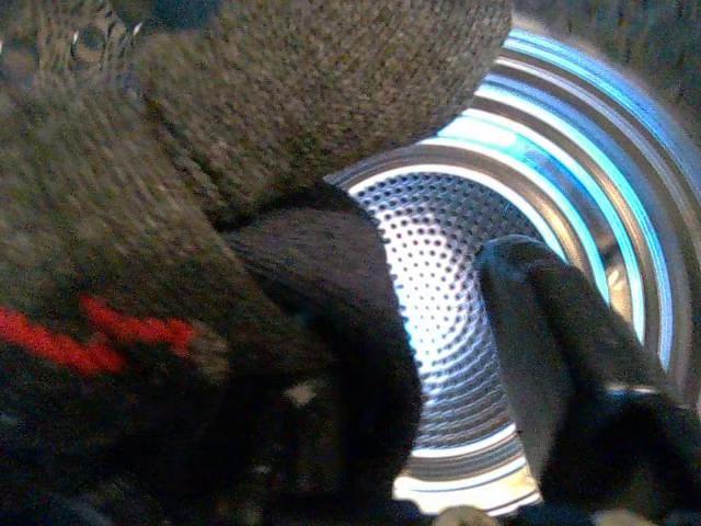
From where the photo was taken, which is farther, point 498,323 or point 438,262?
point 438,262

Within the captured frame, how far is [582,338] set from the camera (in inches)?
2.46

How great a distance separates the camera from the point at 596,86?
16.37 inches

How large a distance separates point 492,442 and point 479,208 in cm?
24.8

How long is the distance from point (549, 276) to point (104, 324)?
0.07m

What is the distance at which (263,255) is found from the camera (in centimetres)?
6.1

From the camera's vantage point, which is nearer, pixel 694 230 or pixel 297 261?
pixel 297 261

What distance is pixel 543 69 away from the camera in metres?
0.43

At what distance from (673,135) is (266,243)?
46.5 centimetres

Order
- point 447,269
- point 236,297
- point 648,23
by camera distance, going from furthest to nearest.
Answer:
point 447,269
point 648,23
point 236,297

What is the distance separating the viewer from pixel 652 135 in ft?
1.33

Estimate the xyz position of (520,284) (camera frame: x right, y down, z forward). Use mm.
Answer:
(27, 4, 70)

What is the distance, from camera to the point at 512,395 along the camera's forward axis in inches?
2.75

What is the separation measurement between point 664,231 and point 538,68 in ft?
0.65

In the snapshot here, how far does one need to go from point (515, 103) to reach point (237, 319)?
0.47m

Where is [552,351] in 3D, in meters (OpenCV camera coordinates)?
(0.029, 0.014, 0.064)

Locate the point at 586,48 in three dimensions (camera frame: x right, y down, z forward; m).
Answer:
(0.216, -0.191, 0.403)

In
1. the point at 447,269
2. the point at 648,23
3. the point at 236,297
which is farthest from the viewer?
the point at 447,269

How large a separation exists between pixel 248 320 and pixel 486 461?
472mm

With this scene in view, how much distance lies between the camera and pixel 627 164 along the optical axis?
1.388 feet

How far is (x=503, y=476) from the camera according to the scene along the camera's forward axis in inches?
17.47

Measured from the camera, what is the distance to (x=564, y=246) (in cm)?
46.3
